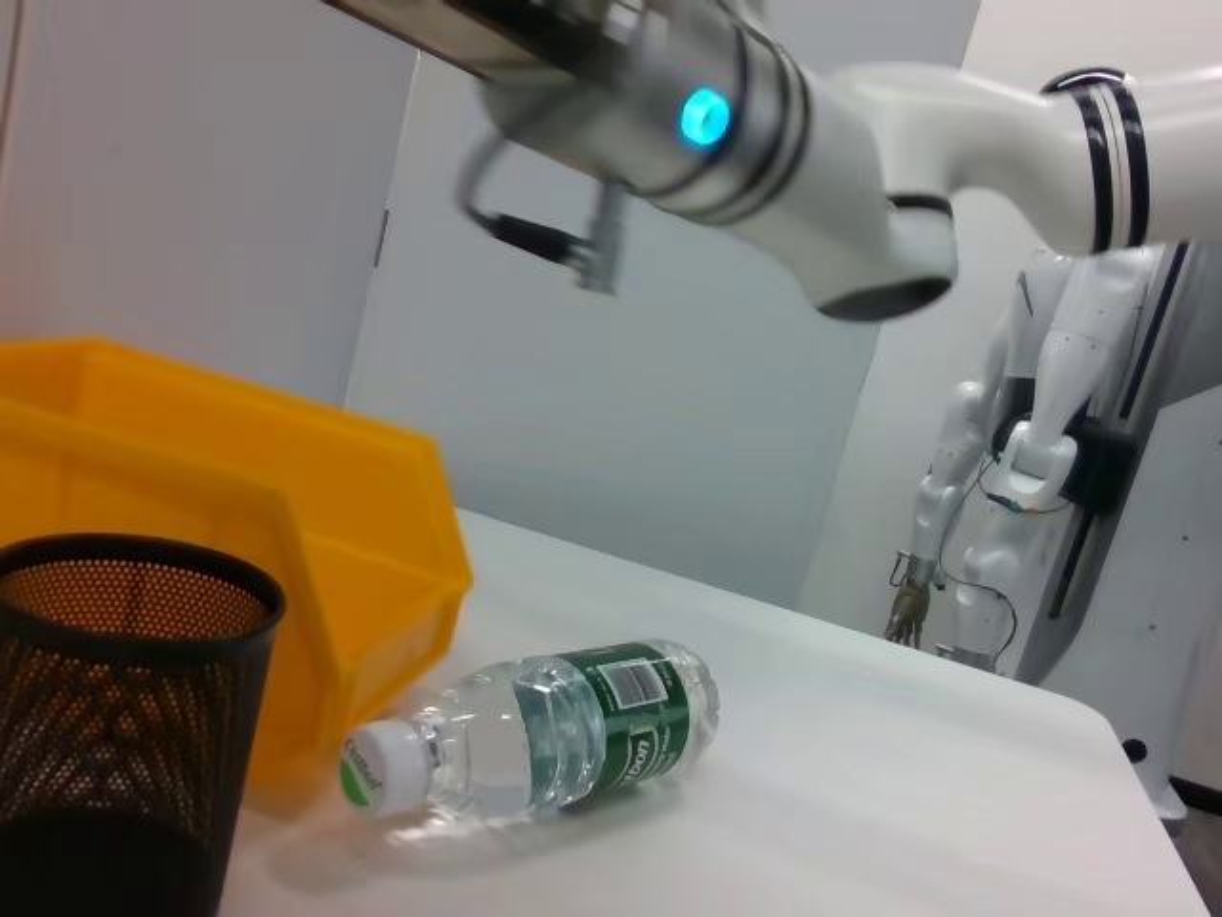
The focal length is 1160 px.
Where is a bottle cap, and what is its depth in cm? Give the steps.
Position in the image: (384, 763)
Edge pixels: (378, 723), (393, 814)
Apparent span = sqrt((393 - 378)^2 + (814 - 723)^2) = 92 px
True span ≈ 3.2 cm
Depth = focal length * true span / apparent span = 1160 * 3.2 / 92 = 40.3 cm
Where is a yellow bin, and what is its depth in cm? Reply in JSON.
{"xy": [121, 438], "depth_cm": 41.7}
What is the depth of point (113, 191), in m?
0.58
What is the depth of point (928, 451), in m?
2.55
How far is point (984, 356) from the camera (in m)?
2.25
